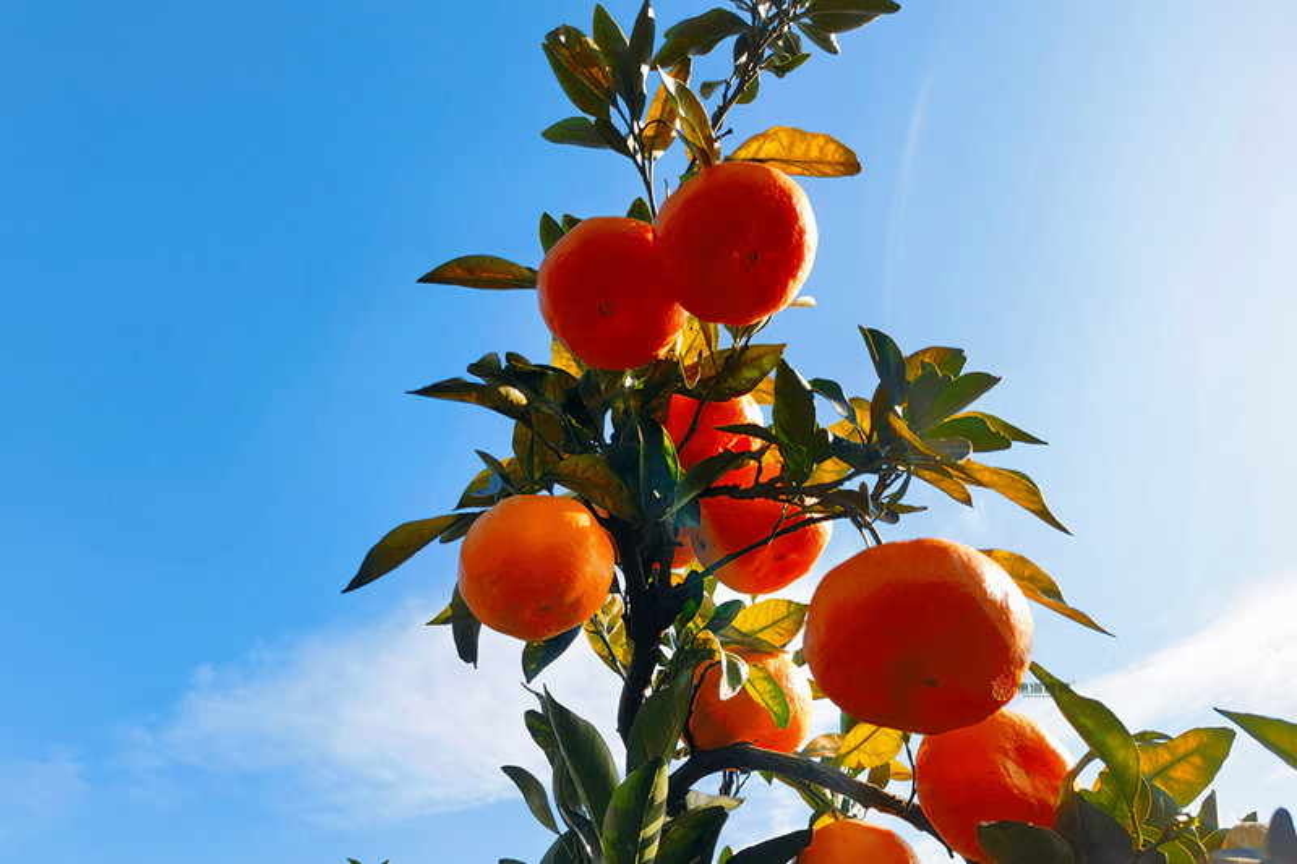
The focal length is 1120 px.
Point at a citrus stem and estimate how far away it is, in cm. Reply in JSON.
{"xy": [793, 770], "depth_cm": 44.9}
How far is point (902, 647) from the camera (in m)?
0.368
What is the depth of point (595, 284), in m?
0.442
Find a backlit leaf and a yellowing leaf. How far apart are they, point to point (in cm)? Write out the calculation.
Backlit leaf: at (1098, 733), depth ~ 38.0 cm
Yellowing leaf: at (798, 153), depth ~ 49.7 cm
Difference across the image ~ 24.1 cm
Depth difference = 49.7 - 38.0 = 11.7 cm
Total distance = sqrt(difference across the image**2 + depth difference**2) = sqrt(24.1**2 + 11.7**2) = 26.8 cm
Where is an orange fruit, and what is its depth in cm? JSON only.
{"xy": [918, 636], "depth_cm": 36.7}
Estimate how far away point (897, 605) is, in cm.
37.1
